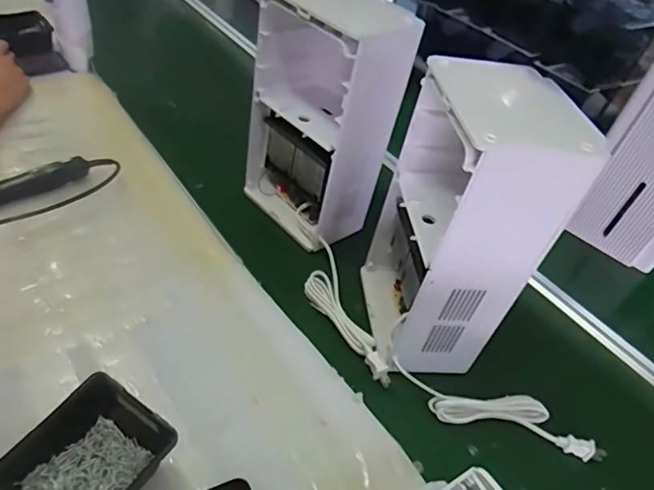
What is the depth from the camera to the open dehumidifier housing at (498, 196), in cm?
62.5
